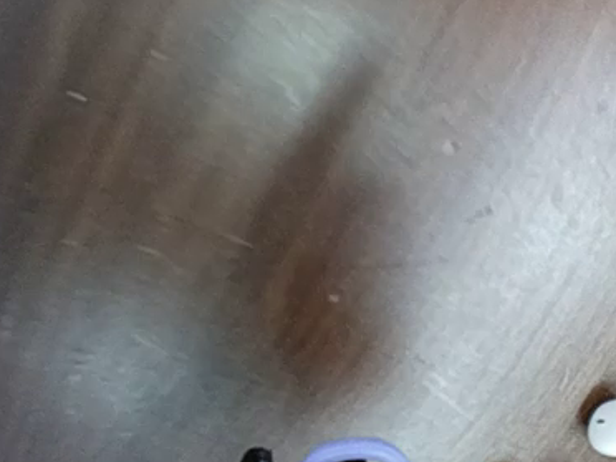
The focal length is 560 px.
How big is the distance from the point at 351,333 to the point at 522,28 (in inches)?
3.27

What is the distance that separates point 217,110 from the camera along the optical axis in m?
0.124

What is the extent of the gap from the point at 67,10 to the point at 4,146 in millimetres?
38

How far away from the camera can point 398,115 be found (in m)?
0.123

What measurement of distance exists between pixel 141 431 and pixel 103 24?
104 mm

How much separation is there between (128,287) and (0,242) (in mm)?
37

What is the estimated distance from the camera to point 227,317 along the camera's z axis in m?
0.131

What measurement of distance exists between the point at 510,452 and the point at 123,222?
0.116 m

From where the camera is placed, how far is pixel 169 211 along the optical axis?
0.419ft

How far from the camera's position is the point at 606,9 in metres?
0.118

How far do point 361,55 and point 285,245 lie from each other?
47 millimetres

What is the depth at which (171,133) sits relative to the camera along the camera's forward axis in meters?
0.125

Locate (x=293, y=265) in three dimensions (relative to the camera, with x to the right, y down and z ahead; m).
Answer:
(-0.003, 0.008, 0.129)

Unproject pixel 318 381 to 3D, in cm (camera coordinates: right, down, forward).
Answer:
(0.3, 3.7, 13.3)

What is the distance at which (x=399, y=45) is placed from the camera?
0.397ft

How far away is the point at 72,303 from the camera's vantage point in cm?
13.2

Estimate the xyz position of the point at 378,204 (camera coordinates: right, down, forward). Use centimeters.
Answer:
(1.6, -0.6, 12.6)

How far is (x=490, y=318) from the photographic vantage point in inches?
5.12
